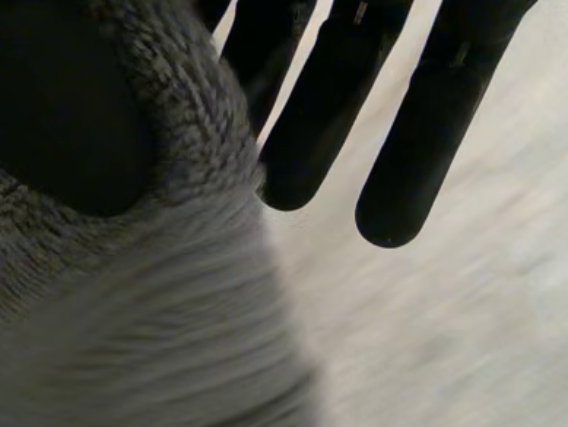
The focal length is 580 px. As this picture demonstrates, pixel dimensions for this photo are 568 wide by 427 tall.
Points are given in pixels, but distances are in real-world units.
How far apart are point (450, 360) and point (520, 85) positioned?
11.55 inches

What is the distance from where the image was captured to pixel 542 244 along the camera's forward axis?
542 mm

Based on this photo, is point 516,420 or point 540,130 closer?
point 516,420

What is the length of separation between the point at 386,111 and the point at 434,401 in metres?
0.284

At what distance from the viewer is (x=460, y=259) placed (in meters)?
0.537

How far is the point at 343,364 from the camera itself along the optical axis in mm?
497

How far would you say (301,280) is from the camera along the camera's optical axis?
1.743 feet

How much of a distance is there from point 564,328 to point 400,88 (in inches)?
10.79

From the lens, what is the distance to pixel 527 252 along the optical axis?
0.539m

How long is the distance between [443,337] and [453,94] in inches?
16.40

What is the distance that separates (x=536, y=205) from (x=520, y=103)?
11.2 cm

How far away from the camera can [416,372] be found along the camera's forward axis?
49.6 centimetres

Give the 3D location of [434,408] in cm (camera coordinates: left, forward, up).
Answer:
(-12.1, 48.3, -15.9)

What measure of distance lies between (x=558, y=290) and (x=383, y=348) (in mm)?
160

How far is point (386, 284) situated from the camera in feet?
1.734

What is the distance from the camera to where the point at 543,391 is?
1.604ft

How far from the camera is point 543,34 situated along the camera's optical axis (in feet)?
2.099

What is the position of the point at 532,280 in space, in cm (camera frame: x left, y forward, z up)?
(-21.4, 52.9, -5.8)

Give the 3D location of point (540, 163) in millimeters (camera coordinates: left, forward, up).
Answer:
(-240, 576, 47)
